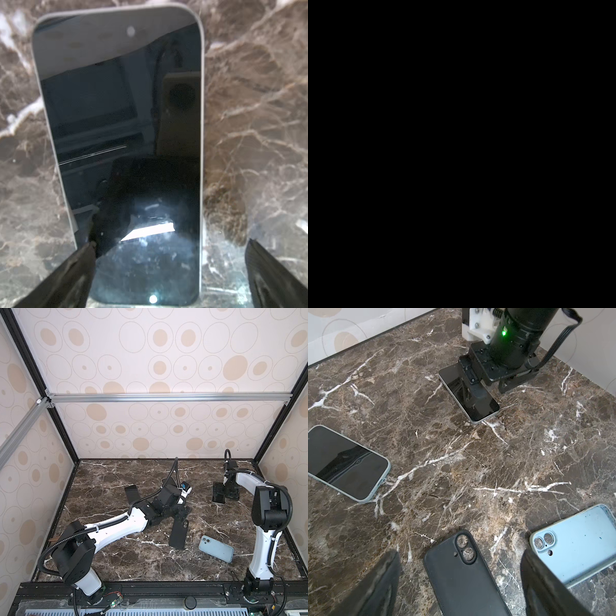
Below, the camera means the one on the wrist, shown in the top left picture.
Input: On the wrist camera, does the arm need to shift up or down to be pointed dead at the silver-edged phone at 118,120?
Output: Should be up.
Input: How far forward until the jaws are level with the silver-edged phone at 118,120? Roughly is fine.
Output: Close to 0.02 meters.
Input: Does aligning the hand with the silver-edged phone at 118,120 involve moving right?
Output: No.
